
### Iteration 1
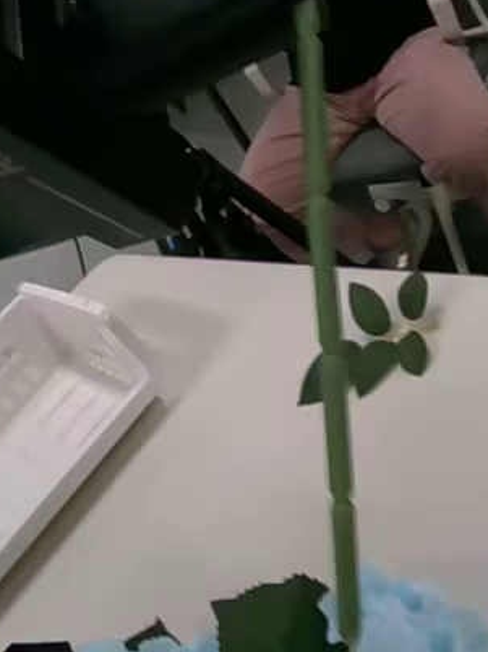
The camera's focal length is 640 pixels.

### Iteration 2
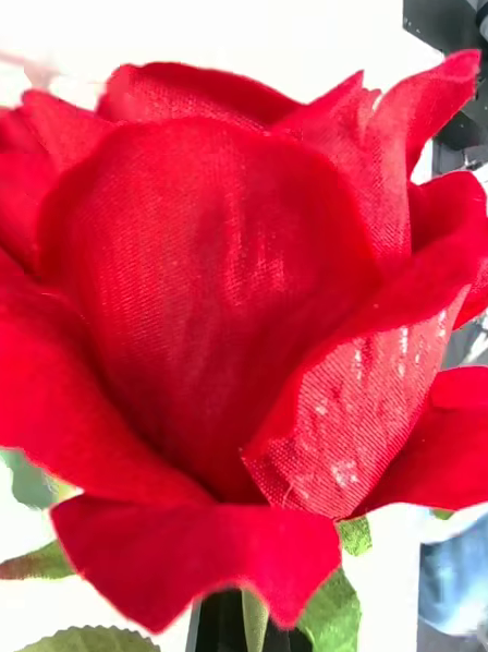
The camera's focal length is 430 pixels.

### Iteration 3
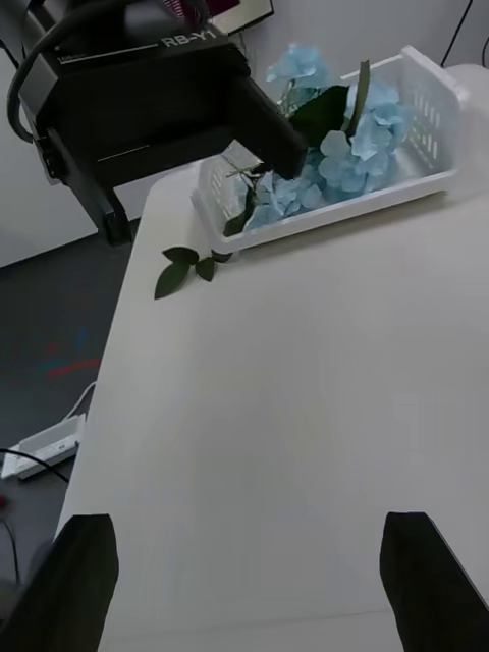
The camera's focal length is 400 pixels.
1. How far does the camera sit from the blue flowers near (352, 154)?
~21.7 in
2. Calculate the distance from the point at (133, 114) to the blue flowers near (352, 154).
~16.9 in
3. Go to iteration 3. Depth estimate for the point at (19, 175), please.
~91.9 in
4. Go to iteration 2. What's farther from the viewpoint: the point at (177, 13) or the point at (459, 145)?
The point at (459, 145)
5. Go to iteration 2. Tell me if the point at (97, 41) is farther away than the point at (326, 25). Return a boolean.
False
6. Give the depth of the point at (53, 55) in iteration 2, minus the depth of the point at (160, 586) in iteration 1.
-12.3 in
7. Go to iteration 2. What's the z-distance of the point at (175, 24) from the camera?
~9.1 in
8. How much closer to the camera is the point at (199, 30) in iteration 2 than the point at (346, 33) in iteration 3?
65.1 in
